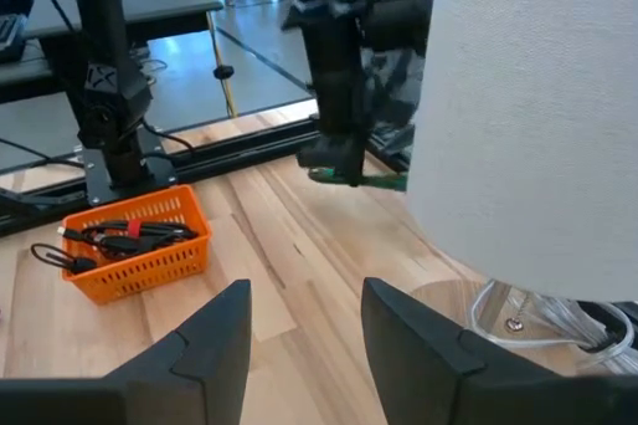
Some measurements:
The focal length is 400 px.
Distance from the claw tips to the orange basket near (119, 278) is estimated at 35 cm.
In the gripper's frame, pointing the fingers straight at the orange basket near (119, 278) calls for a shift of 17 cm left and 14 cm down.
